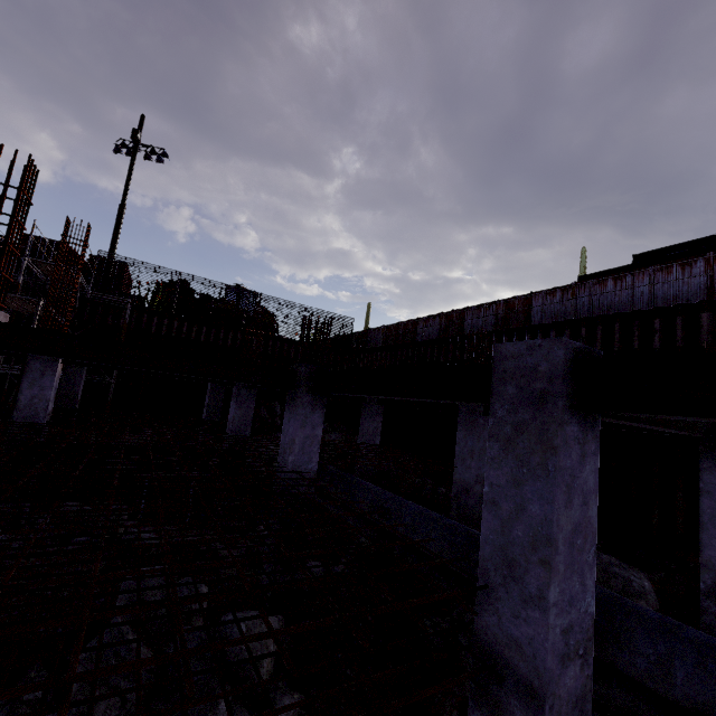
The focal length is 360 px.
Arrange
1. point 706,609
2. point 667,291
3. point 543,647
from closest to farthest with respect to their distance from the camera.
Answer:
point 543,647 → point 706,609 → point 667,291

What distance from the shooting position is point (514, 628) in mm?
2619

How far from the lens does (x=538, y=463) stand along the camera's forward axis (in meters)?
2.68

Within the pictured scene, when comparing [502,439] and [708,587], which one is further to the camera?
[708,587]

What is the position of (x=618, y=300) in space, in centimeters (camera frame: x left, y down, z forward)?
(-984, -218, 1354)

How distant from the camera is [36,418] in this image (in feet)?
28.4

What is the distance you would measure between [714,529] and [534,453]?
5106 mm

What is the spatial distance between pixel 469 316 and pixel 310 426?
15074mm

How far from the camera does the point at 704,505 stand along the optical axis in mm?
5477

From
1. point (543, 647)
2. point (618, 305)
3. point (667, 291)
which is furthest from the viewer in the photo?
point (618, 305)

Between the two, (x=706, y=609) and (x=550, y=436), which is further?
(x=706, y=609)

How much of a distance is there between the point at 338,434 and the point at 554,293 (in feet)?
44.2

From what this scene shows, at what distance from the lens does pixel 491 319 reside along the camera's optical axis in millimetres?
18422

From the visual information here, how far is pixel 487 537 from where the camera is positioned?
2.93 m

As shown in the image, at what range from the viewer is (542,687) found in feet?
7.85

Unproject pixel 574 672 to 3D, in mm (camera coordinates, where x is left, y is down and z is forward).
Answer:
(-1539, 2239, 2545)

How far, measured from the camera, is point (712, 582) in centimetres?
527

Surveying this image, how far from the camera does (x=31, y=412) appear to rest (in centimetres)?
861

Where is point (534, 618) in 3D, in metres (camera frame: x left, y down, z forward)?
(-1.24, 1.82, 2.51)

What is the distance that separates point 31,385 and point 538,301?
18143mm

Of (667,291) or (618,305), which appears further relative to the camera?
(618,305)

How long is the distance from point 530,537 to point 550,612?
0.46 m

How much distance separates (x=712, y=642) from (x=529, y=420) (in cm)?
293
